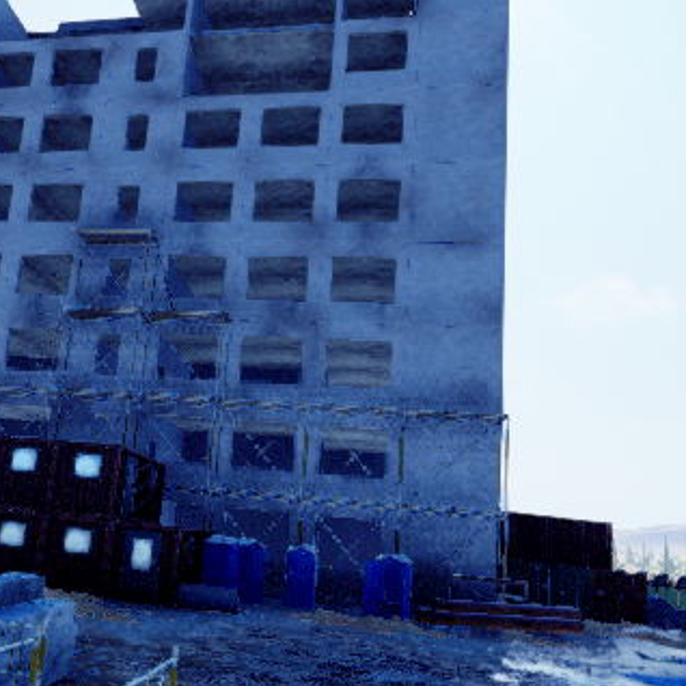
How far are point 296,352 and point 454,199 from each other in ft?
34.6

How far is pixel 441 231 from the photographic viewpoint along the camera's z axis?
3364cm

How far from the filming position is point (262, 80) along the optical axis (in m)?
40.9

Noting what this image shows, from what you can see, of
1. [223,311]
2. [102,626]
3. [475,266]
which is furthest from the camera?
[475,266]

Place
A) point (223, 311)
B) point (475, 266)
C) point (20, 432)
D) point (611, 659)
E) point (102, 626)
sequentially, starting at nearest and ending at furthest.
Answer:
point (102, 626), point (611, 659), point (223, 311), point (475, 266), point (20, 432)

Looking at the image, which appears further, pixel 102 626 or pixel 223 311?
pixel 223 311

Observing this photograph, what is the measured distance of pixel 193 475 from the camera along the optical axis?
30.5 meters

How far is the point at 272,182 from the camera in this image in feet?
114

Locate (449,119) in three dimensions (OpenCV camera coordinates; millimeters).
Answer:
(4662, -10452, 35248)

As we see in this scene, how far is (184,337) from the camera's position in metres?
34.8

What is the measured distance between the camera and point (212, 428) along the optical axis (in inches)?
1157

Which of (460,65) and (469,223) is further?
(460,65)

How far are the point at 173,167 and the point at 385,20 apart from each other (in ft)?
42.0

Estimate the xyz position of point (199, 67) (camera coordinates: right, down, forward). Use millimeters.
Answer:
(-8388, -15558, 39692)

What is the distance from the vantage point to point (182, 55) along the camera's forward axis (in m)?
36.8

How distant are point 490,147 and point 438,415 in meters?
13.1

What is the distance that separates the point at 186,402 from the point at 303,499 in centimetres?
738

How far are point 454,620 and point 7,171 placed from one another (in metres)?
30.8

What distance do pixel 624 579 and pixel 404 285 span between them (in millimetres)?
17865

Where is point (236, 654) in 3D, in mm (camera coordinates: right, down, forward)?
(-2433, 7069, 14976)

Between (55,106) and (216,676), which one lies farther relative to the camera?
(55,106)

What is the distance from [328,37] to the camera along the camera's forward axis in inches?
1486

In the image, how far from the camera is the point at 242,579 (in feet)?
84.4
